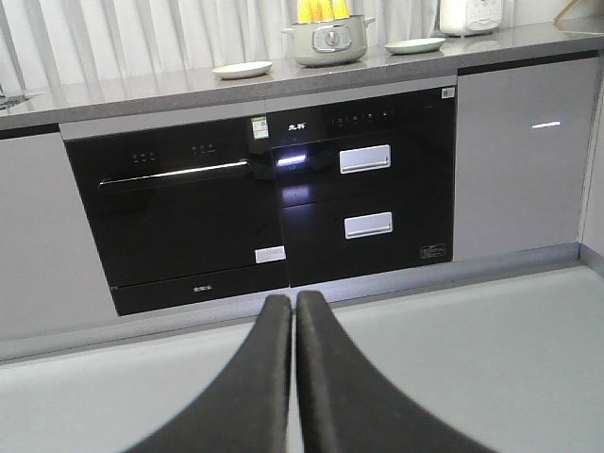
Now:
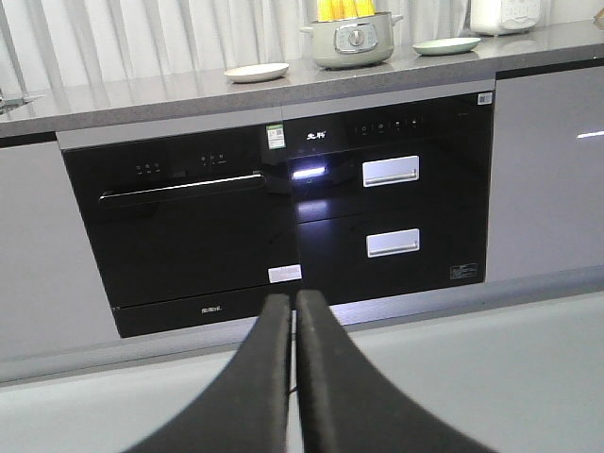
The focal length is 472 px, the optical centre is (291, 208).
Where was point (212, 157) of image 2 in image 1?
[202, 146]
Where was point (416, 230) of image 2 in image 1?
[389, 213]
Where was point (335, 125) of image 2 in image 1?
[314, 117]
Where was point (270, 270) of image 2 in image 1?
[256, 251]
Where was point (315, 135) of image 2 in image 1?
[296, 126]
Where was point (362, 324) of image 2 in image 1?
[343, 301]
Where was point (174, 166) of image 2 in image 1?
[167, 155]
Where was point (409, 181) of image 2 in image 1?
[381, 168]
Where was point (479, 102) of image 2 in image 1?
[443, 96]
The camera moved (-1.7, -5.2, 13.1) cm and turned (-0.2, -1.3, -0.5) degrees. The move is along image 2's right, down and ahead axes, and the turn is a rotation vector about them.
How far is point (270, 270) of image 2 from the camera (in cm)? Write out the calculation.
Same point in image 1: (256, 251)
Lens distortion: small
Corrected for the turn = (256, 251) rotated by (0.2, 1.3, 0.5) degrees = (266, 249)
Parallax in y = 249 - 270 = -21 px
Pixels from centre = 249 - 208 = 41 px
Depth = (focal length × move down - pixels from centre × move ahead) / parallax = (472 × (-5.2) - 41 × 13.1) / (-21) = (-2454.4 - 537.1) / (-21) = -2991.5 / (-21) = 142.5 cm
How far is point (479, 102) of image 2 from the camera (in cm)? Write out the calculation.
Same point in image 1: (443, 96)
Lens distortion: small
Corrected for the turn = (443, 96) rotated by (0.2, 1.3, 0.5) degrees = (456, 95)
Parallax in x = 456 - 479 = -23 px
Pixels from centre = 456 - 291 = 165 px
Depth = (focal length × move right - pixels from centre × move ahead) / parallax = (472 × (-1.7) - 165 × 13.1) / (-23) = (-802.4 - 2161.5) / (-23) = -2963.9 / (-23) = 128.9 cm
